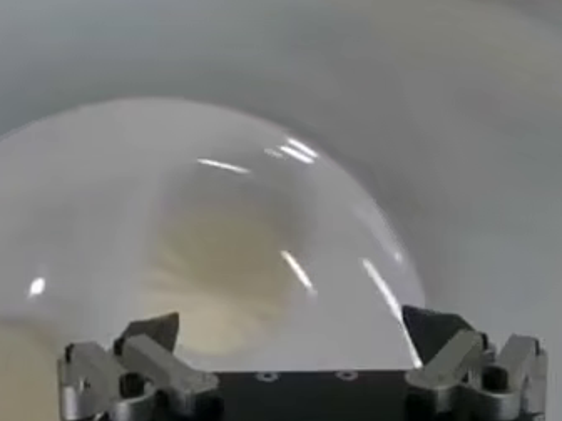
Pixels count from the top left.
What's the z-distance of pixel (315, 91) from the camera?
321 millimeters.
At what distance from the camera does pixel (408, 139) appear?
337 millimeters.
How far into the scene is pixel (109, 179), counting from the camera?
292 millimeters.
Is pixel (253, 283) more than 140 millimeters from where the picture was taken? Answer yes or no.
Yes.
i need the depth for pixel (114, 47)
294 millimeters.
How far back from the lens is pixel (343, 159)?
329 millimeters.
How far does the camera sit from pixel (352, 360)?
337 millimeters.
